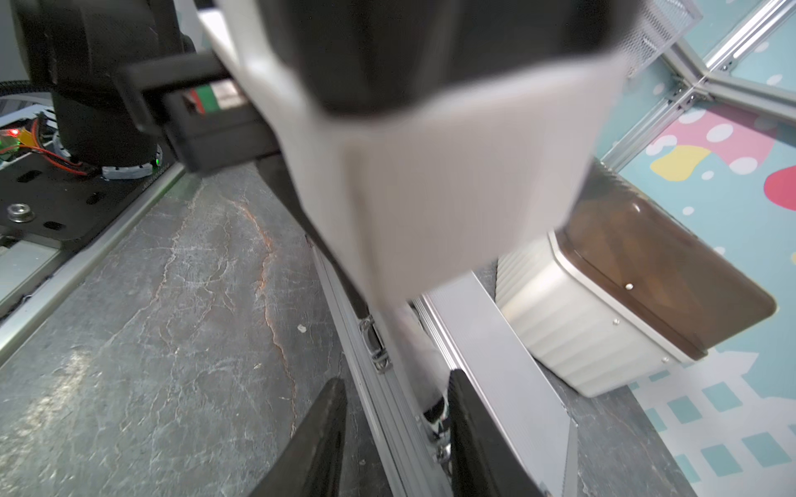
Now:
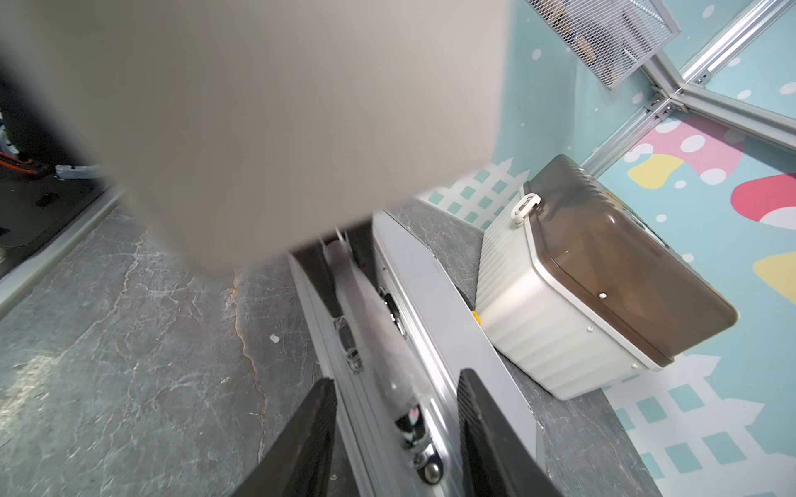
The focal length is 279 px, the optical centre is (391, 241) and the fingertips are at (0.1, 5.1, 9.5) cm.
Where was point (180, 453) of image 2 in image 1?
[220, 432]
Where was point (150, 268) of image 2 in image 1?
[186, 261]
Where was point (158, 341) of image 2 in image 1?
[196, 328]
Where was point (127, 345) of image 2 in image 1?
[168, 331]
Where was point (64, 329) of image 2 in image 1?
[113, 315]
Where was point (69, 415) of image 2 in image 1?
[120, 393]
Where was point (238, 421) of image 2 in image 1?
[271, 405]
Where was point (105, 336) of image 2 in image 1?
[149, 323]
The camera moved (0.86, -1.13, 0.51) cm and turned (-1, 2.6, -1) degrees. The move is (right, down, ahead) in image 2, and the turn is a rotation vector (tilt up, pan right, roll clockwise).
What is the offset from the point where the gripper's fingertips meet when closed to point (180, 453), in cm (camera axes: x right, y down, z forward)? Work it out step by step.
In image 1: (220, 432)
Lens distortion: small
With the camera's turn undone = (220, 432) rotated by (1, -2.6, 1) degrees = (201, 427)
Disparity in y = 427 - 453 = -26 px
Pixels from centre = 427 - 241 = 186 px
Depth = (focal length · move down - pixels from centre · move ahead) / disparity = (279 · (-1.13) - 186 · 0.51) / (-26) = (-315.27 - 94.86) / (-26) = -410.13 / (-26) = 15.8 cm
Right of the camera ≈ -12.0 cm
Down from the camera ≈ 11.2 cm
From the fingertips = (right, down, depth) - fingertips = (-12.0, 11.2, 15.8) - (0.1, 5.1, 9.5) = (-12.1, 6.1, 6.3) cm
Is that point where the fingertips would close? no
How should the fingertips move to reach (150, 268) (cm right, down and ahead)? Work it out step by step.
In image 1: (186, 261)
Lens distortion: small
With the camera's turn undone = (186, 261) rotated by (1, -2.6, 1) degrees = (166, 253)
Disparity in x = 166 - 150 = 16 px
Pixels from centre = 166 - 391 = -225 px
Depth = (focal length · move right - pixels from centre · move ahead) / disparity = (279 · 0.86 - (-225) · 0.51) / 16 = (239.94 - (-114.75)) / 16 = 354.69 / 16 = 22.2 cm
Right of the camera ≈ -19.3 cm
Down from the camera ≈ 2.0 cm
From the fingertips = (right, down, depth) - fingertips = (-19.3, 2.0, 22.2) - (0.1, 5.1, 9.5) = (-19.4, -3.1, 12.7) cm
Is that point where the fingertips would close? no
